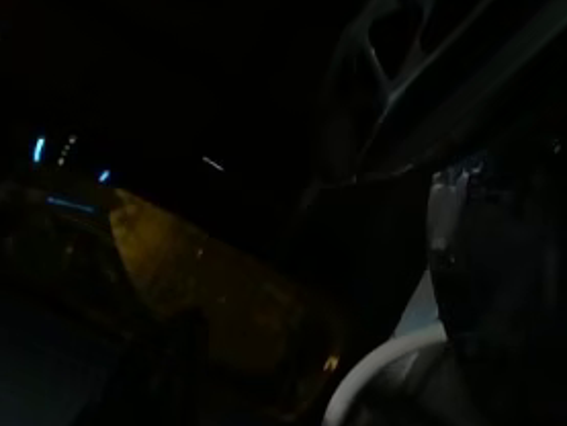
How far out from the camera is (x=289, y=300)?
47.8 cm

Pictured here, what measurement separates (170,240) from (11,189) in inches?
3.68

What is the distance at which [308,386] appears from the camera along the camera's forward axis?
47.7cm

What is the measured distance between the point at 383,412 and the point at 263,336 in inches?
4.91

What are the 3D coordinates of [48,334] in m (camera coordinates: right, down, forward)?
(-0.104, 0.054, 0.361)

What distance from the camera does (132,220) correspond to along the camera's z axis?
1.586 feet

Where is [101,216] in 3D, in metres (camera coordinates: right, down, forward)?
(-0.107, 0.002, 0.483)

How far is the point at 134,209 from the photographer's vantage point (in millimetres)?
482

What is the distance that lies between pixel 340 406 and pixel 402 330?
0.065 metres

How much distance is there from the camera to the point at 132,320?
0.489 m

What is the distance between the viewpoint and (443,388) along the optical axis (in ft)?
1.287

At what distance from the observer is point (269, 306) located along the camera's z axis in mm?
479

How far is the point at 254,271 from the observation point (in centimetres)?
47.8

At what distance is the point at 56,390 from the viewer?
1.120ft

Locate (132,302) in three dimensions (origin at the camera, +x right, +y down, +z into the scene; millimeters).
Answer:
(-92, 54, 493)

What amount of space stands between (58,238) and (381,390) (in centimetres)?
20.9
